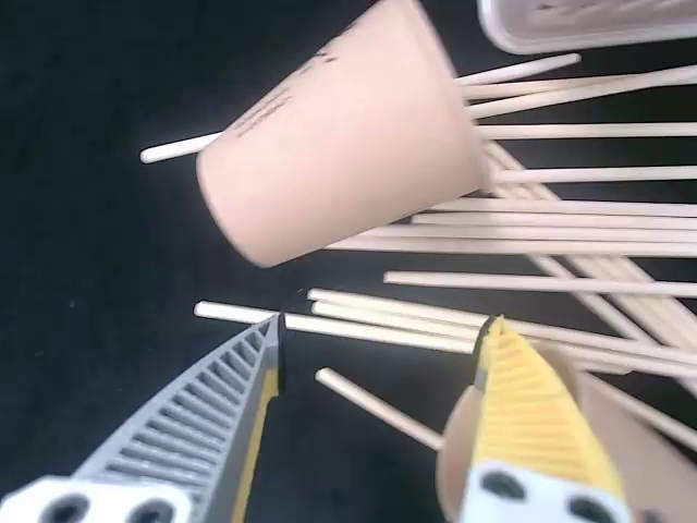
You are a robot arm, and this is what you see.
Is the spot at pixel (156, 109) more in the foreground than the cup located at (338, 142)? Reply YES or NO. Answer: NO
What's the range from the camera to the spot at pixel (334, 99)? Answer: roughly 15.5 cm
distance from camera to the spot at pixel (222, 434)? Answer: roughly 9.0 cm
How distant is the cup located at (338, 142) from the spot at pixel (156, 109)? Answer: roughly 10.8 cm
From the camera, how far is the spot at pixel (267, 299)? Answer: roughly 22.3 cm
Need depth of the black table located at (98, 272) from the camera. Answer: roughly 22.5 cm
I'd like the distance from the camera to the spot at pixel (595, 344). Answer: roughly 21.8 cm
